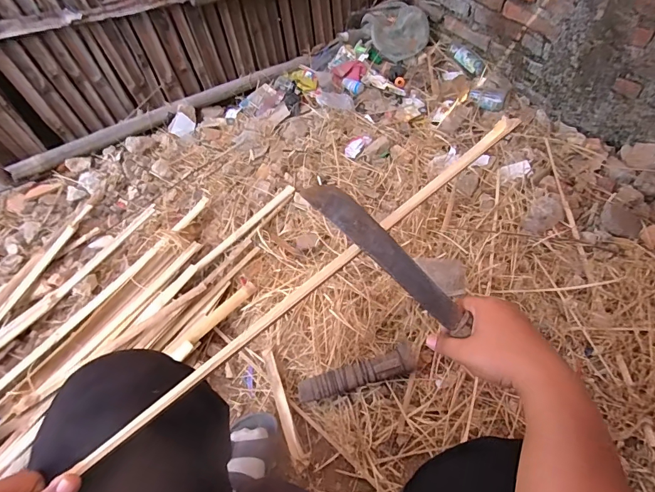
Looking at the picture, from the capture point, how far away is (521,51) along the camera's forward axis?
1.174m

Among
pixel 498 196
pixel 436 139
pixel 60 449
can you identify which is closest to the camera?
pixel 60 449

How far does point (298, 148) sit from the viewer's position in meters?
1.196

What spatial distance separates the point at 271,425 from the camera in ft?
2.529

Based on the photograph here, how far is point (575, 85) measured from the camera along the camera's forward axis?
1074mm

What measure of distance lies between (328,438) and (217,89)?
1.099 meters

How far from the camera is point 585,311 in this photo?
31.00 inches

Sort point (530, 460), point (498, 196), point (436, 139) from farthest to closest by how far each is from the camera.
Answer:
point (436, 139)
point (498, 196)
point (530, 460)

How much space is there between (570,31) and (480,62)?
290 mm

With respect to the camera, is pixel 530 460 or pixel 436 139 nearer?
pixel 530 460

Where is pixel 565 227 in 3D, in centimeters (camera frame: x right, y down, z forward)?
(58.0, -4.5, 89.9)

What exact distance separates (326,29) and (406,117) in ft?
1.666

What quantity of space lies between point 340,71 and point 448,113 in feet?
1.378

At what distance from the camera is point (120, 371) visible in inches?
16.75

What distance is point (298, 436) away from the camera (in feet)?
2.507

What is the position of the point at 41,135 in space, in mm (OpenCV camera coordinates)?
(-760, -296, 1126)

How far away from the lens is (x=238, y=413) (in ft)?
2.654

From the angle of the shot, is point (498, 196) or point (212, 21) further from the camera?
point (212, 21)

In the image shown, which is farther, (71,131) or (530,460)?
(71,131)

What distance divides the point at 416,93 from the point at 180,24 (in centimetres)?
73.0

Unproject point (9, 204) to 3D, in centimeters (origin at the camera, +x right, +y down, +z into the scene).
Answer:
(-81.7, -10.8, 109.6)

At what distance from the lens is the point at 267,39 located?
4.354ft

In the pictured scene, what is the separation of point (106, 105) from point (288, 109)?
1.682 ft
